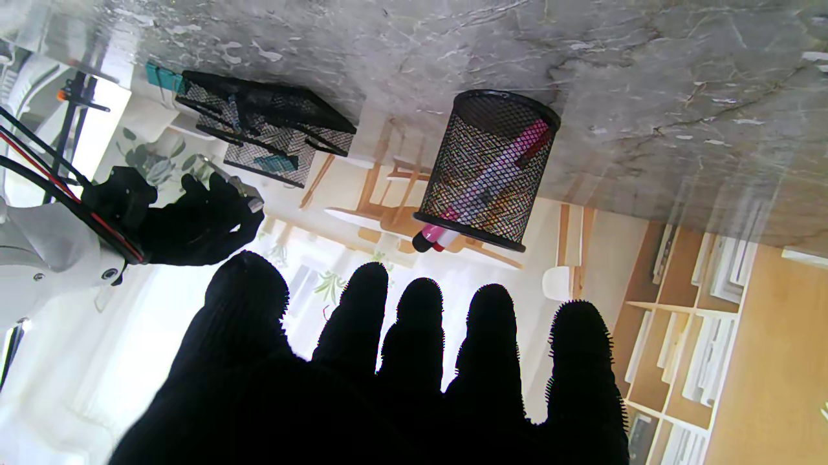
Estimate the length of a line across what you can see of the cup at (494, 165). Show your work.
True span: about 7.8 cm
Edge pixels: (440, 149), (540, 180)
Span in the image = sqrt((540 - 440)^2 + (180 - 149)^2) = 105 px
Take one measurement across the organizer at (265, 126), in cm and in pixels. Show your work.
True span: about 21.8 cm
Edge pixels: (176, 97), (347, 152)
Span in the image = sqrt((347 - 176)^2 + (152 - 97)^2) = 180 px
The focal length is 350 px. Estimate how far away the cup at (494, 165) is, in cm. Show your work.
Distance from the camera = focal length * true span / span in the image = 350 * 7.8 / 105 = 26.0 cm
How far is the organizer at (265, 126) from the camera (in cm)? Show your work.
Distance from the camera = focal length * true span / span in the image = 350 * 21.8 / 180 = 42.4 cm
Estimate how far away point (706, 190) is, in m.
0.294
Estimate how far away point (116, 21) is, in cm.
33.6
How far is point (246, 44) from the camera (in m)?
0.297
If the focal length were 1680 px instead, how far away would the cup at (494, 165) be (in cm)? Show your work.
Distance from the camera = focal length * true span / span in the image = 1680 * 7.8 / 105 = 124.8 cm
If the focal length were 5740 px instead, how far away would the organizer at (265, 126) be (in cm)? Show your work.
Distance from the camera = focal length * true span / span in the image = 5740 * 21.8 / 180 = 695.2 cm
